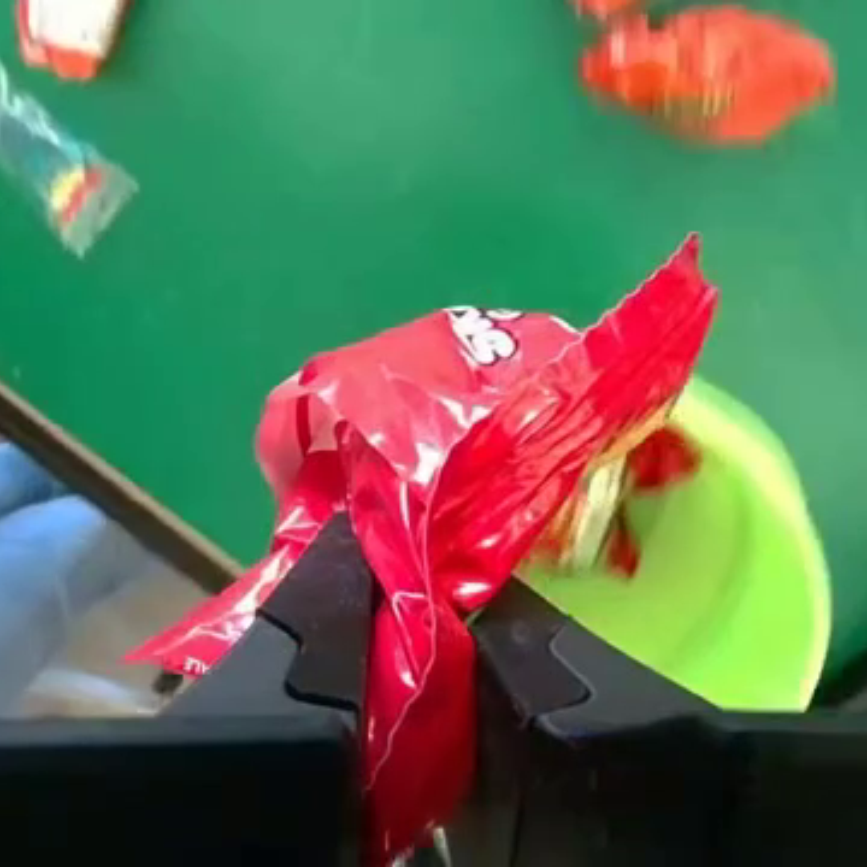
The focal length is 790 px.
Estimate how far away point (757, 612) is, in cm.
22.0
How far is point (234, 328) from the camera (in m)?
0.326
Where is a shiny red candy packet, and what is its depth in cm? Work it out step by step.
Location: (718, 71)
Endpoints: (597, 43), (819, 98)
Size in pixels = √((819 - 597)² + (98 - 43)²) = 229 px
Real size ≈ 7.0 cm
Depth = focal length × real size / size in pixels = 790 × 7.0 / 229 = 24.1 cm
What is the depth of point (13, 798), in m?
0.035
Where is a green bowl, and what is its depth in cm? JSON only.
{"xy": [714, 615], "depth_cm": 24.5}
